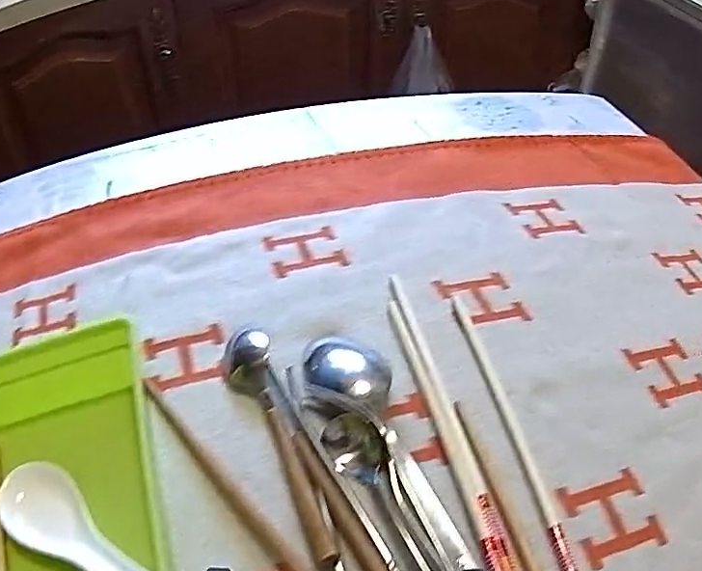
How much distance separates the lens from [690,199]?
471 mm

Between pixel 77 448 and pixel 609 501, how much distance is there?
0.276 meters

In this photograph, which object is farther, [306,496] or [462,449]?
[462,449]

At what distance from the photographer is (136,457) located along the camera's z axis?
27.6 centimetres

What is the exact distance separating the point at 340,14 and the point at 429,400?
0.823 m

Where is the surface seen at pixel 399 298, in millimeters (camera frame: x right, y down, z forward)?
(29, 8, 359)

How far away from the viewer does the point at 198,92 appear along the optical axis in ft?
3.087

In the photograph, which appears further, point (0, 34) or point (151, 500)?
point (0, 34)

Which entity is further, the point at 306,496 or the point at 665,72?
the point at 665,72

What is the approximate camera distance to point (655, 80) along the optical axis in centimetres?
89.8

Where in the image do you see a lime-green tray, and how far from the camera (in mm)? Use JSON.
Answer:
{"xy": [32, 401], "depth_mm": 288}

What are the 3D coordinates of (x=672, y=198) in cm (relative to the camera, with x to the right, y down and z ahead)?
(27.9, -9.2, 46.7)

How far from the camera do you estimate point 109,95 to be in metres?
0.888

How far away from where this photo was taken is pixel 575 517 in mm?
254

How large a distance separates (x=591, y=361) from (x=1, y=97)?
0.929m

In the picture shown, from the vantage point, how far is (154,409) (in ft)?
0.986

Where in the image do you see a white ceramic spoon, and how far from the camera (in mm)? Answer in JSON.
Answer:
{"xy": [50, 516], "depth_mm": 237}

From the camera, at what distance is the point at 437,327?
34.3 centimetres

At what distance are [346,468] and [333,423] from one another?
23mm
